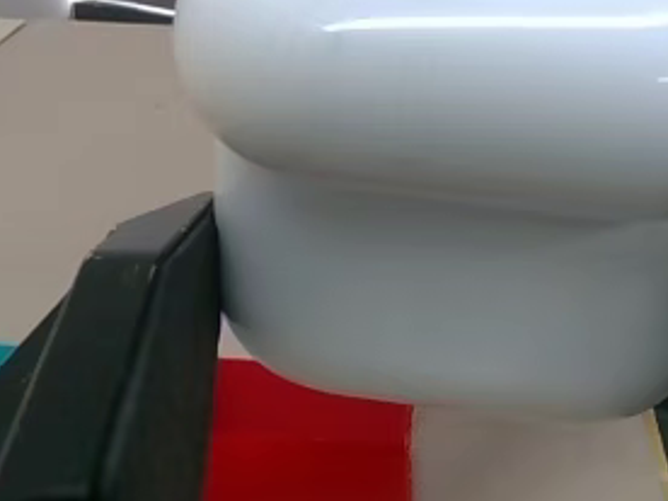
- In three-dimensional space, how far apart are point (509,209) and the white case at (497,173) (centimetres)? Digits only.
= 0.8
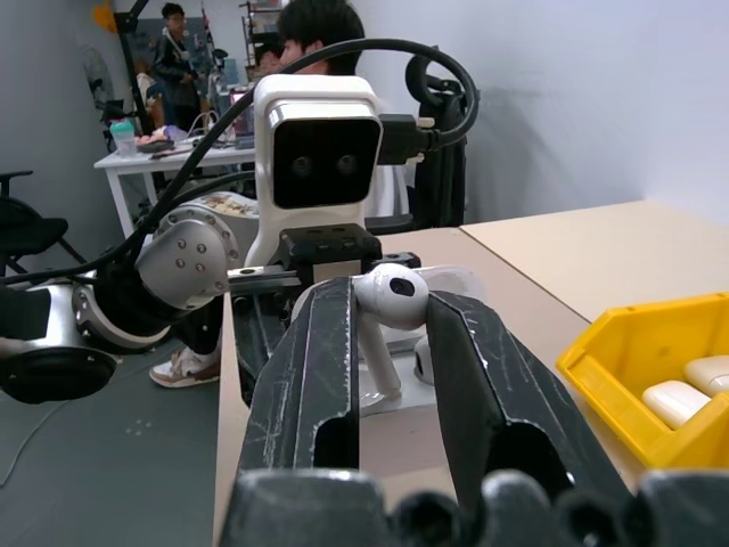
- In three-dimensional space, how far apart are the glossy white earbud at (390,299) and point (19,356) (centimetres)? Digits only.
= 26.9
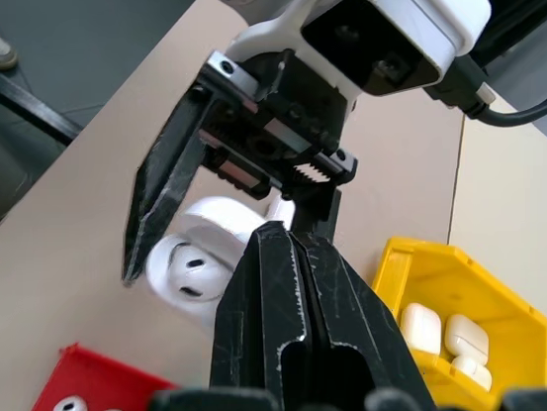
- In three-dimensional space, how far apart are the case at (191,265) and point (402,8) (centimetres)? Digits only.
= 9.7
